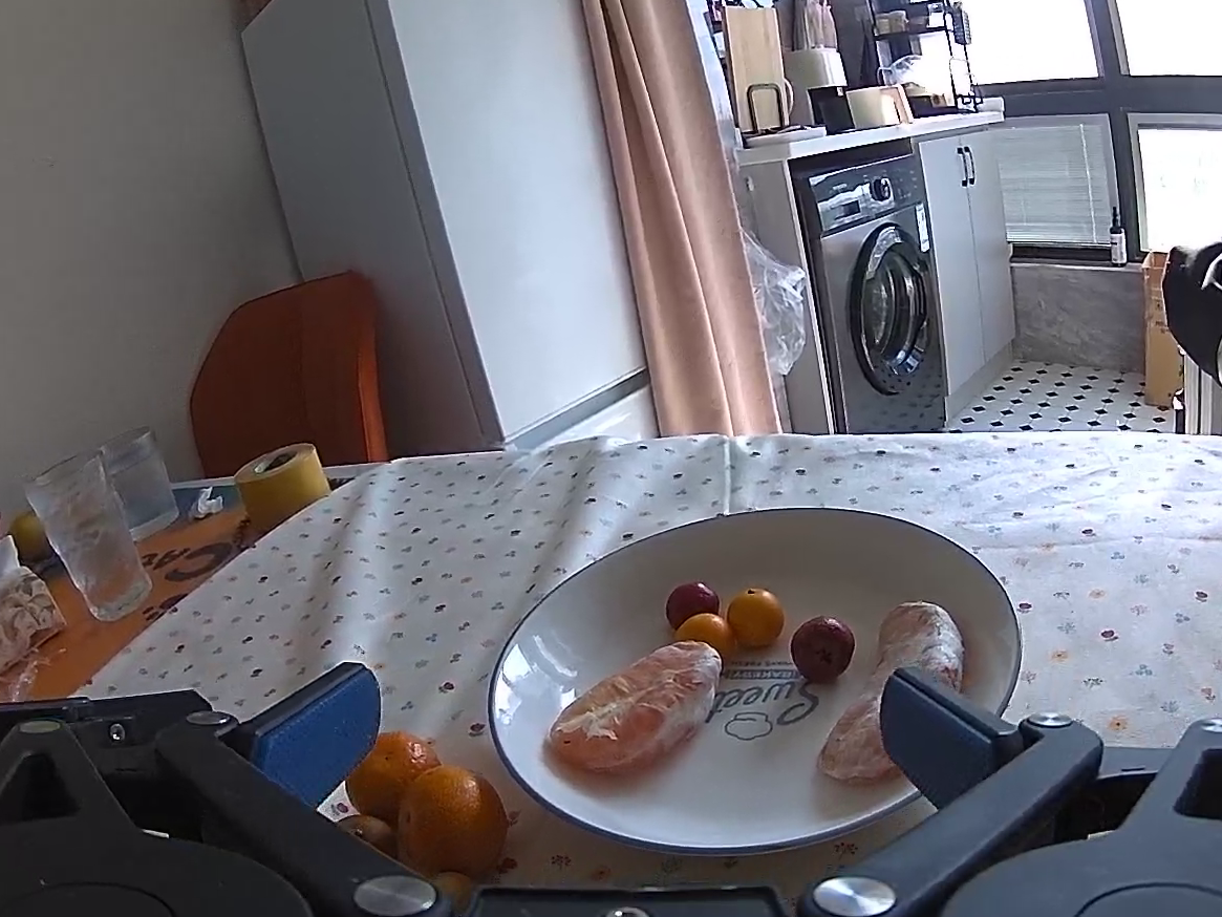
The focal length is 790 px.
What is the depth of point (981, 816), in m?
0.067
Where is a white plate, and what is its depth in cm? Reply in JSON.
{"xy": [746, 787], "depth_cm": 27.0}
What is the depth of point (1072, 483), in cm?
41.2
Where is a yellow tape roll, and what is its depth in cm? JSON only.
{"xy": [279, 484], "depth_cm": 62.4}
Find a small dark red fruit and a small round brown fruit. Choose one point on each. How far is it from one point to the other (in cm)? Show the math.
Small dark red fruit: pixel (693, 597), depth ≈ 35.5 cm
Small round brown fruit: pixel (821, 649), depth ≈ 30.4 cm
Gap across the image ≈ 5.0 cm
Depth gap = 35.5 − 30.4 = 5.1 cm
Distance = √(gap across the image² + depth gap²) = √(5.0² + 5.1²) = 7.1 cm
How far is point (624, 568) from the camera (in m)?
0.377
